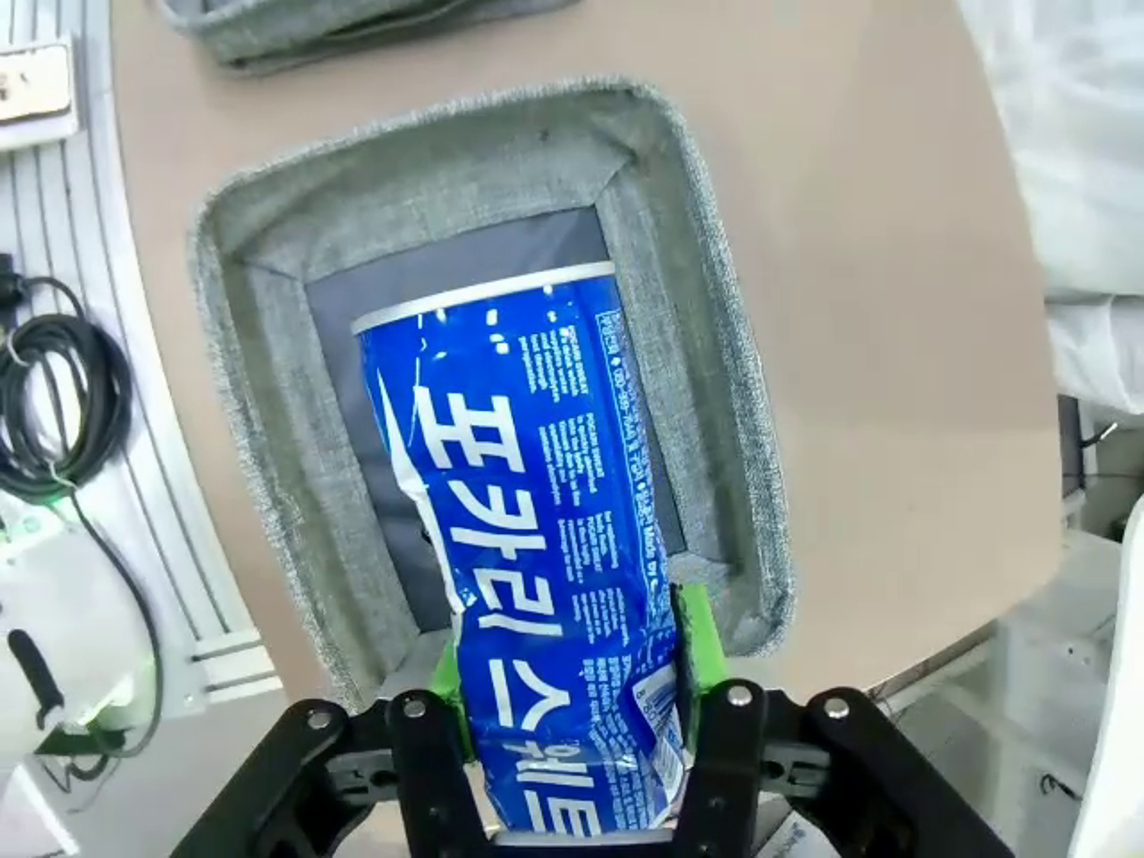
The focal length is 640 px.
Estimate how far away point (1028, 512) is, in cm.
42.1
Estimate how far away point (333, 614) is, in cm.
28.9
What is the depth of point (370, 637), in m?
0.325
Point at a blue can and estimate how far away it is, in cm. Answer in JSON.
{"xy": [503, 385], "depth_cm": 9.6}
